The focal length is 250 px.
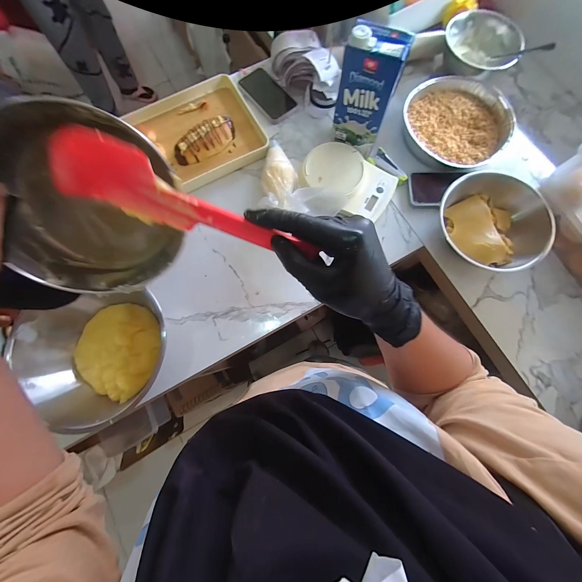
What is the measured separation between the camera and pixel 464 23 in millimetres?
557

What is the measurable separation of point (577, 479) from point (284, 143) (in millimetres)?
637

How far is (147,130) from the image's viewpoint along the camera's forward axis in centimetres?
54.7

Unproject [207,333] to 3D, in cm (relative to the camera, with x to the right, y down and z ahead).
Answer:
(-15.8, 8.1, 47.3)

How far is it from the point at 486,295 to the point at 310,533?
1.707ft

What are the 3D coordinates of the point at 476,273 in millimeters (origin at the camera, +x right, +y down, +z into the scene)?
(363, -34, 487)

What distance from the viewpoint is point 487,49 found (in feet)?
1.90

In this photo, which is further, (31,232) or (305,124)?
(305,124)

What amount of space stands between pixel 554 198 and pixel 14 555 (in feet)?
2.67

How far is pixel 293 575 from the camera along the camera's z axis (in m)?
0.12

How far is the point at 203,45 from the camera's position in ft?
3.21

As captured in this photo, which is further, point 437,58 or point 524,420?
point 437,58

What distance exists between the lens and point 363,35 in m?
0.36

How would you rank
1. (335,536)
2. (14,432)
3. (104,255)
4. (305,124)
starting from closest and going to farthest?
(335,536)
(14,432)
(104,255)
(305,124)

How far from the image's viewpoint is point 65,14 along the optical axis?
43.50 inches

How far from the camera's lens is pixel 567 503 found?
5.24 inches

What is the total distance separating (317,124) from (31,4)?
146.9cm

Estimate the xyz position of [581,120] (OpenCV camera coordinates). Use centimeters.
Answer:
(63.3, -37.2, 54.2)

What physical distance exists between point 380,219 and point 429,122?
250 millimetres

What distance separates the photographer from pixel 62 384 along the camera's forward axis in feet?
1.36

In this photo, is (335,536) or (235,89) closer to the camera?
(335,536)

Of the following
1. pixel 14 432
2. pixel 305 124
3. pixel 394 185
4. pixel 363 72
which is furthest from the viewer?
pixel 305 124

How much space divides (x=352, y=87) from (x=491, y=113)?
36.6cm
